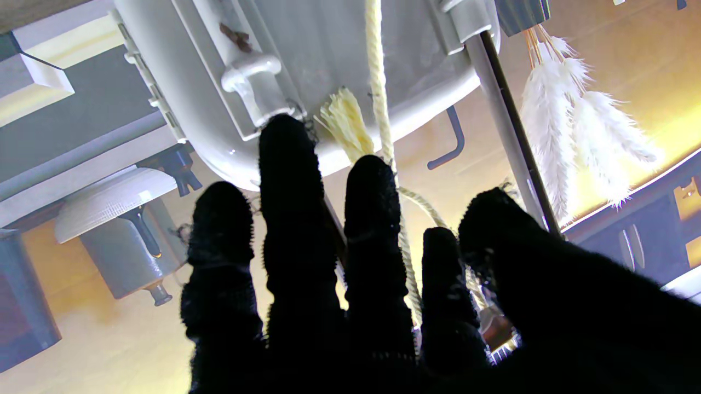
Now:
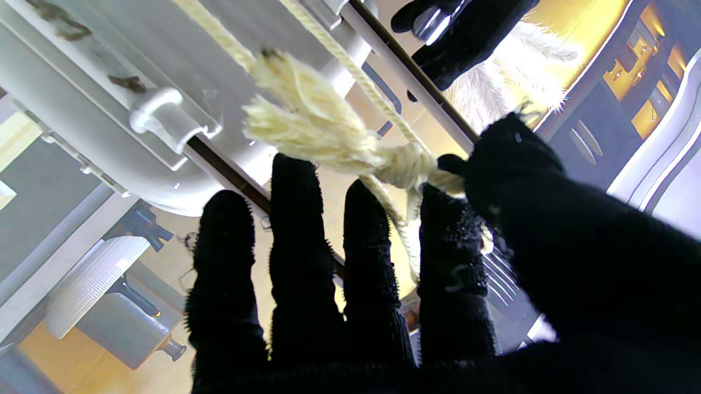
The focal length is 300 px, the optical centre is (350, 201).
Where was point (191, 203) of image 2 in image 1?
[250, 173]
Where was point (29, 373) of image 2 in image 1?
[20, 264]
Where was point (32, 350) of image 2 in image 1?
[32, 243]
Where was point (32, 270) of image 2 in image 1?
[61, 169]
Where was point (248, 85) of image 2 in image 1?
[352, 78]
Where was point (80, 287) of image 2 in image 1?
[97, 202]
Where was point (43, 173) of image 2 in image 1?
[107, 83]
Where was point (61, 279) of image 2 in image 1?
[83, 187]
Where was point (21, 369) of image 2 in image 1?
[14, 257]
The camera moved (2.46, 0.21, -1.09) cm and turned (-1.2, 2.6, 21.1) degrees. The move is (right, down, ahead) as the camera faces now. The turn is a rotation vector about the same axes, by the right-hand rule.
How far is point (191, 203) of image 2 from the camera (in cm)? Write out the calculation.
Same point in image 1: (250, 173)
Lens distortion: small
Without the rotation = (250, 173) rotated by (1.2, -2.6, -21.1) degrees = (230, 207)
Disparity in x = 230 - 191 = 39 px
Pixels from centre = 230 - 350 = -120 px
Depth = (focal length * move right - pixels from centre * move ahead) / disparity = (300 * 2.46 - (-120) * (-1.09)) / 39 = (738 - 130.8) / 39 = 607.2 / 39 = 15.6 cm
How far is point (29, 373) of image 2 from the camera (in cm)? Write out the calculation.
Same point in image 1: (20, 264)
Lens distortion: too large to triangulate
Depth ~ 33.5 cm
